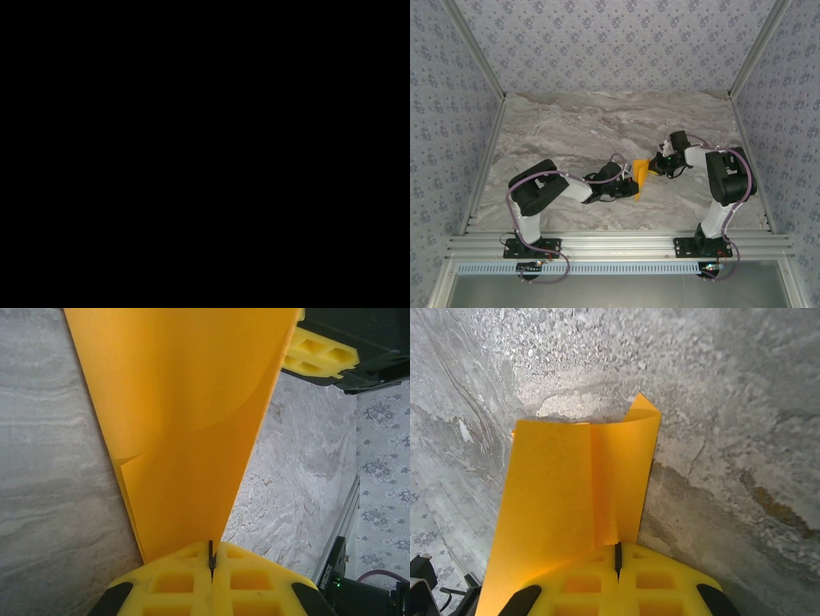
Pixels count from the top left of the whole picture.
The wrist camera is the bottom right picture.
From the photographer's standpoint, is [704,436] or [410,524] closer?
[704,436]

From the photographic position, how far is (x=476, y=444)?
172 millimetres

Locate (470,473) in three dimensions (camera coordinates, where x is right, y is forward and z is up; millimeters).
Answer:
(-127, 215, -10)

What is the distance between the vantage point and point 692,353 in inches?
2.04

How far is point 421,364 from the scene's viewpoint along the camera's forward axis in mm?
195

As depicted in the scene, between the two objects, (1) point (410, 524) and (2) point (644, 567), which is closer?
(2) point (644, 567)

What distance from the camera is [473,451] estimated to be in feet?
0.604

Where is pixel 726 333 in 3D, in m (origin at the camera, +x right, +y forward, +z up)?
(0.021, 0.046, 0.024)

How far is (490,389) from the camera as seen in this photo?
12.5 centimetres

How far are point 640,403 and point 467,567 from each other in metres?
0.576

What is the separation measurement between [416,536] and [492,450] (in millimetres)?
692

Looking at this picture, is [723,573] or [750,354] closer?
[750,354]

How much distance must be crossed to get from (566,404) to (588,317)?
2.9cm

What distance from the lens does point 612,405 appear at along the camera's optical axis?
7.3 cm

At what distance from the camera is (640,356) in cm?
6.0

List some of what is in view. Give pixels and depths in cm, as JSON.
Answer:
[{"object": "paper", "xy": [576, 487], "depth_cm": 8.0}]

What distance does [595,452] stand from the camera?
81 millimetres

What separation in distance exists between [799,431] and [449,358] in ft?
0.581
